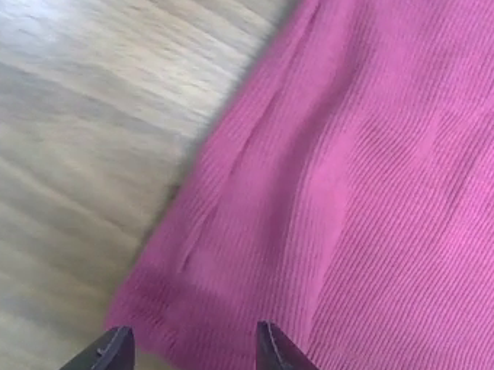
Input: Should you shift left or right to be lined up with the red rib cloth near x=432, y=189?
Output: right
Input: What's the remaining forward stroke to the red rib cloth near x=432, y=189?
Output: 5.5 centimeters
